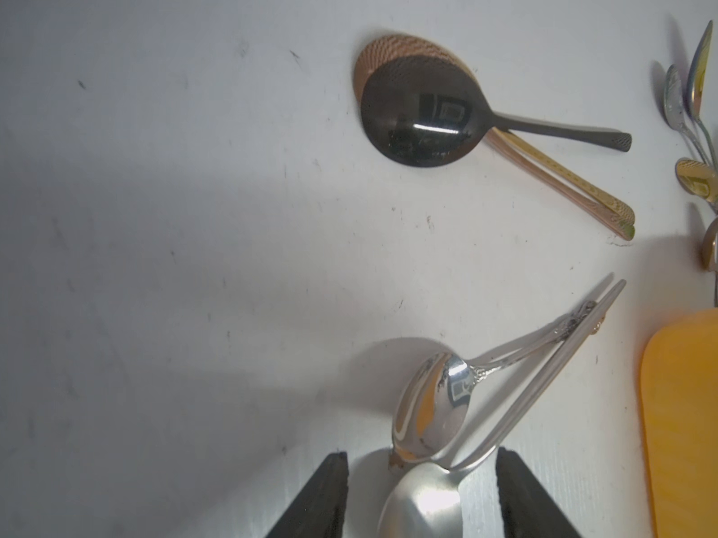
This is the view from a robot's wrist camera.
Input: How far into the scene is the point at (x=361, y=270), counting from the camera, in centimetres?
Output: 12.9
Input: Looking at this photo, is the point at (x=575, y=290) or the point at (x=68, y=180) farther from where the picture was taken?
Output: point at (x=575, y=290)
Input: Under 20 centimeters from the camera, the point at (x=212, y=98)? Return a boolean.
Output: true
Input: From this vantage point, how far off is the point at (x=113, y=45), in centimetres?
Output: 11.1
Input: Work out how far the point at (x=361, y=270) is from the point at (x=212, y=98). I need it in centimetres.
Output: 7.8
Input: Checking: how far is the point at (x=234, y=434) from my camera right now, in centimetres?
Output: 10.7
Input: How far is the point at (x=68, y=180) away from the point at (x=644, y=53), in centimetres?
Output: 38.4
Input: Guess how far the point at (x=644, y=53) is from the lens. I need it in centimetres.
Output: 23.4
